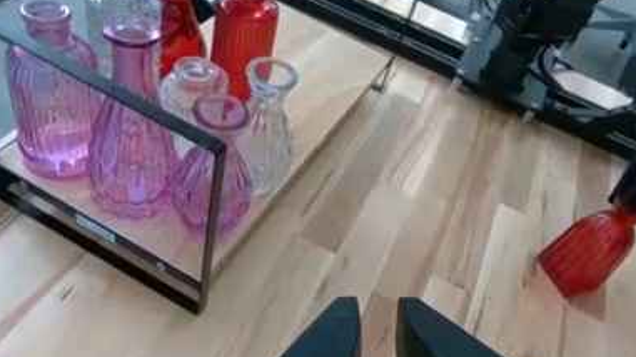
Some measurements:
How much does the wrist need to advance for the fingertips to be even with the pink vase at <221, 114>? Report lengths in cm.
25.7 centimeters.
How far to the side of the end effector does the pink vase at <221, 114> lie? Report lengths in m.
0.084 meters left.
